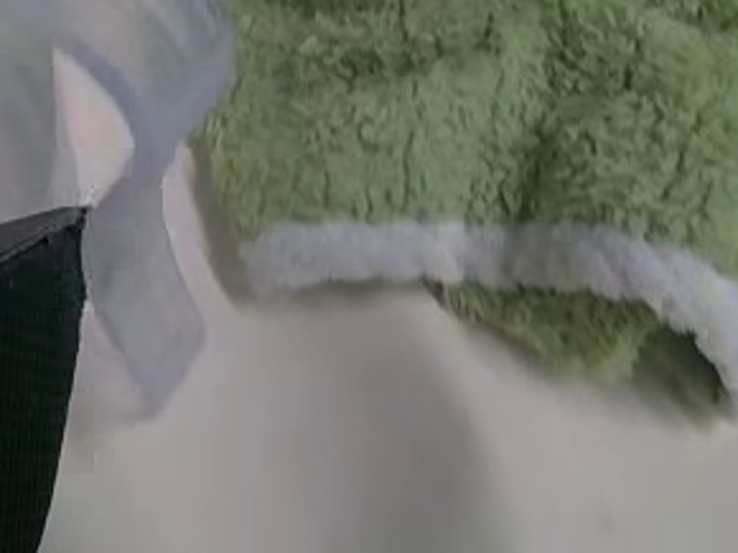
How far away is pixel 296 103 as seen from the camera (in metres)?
0.171

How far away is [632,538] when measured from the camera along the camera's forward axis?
0.163 meters

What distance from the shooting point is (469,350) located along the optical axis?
0.175m

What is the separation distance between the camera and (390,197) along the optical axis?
0.537 feet

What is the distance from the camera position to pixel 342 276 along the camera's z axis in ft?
0.539

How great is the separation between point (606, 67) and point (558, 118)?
0.011 m

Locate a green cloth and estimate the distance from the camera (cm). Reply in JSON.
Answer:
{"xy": [500, 115], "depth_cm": 16.8}

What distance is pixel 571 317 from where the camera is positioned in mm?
163

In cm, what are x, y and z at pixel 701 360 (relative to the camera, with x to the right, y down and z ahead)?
(5.8, 1.4, 18.1)

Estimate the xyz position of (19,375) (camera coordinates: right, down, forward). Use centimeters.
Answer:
(-2.8, 0.8, 8.0)

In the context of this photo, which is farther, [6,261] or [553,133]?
[553,133]

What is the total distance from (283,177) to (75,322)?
0.237 ft

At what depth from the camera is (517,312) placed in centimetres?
17.0

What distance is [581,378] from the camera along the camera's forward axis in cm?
17.5

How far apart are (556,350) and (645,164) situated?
3.5 cm

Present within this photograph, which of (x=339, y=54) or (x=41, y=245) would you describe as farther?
(x=339, y=54)

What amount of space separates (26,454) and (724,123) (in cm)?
11.2
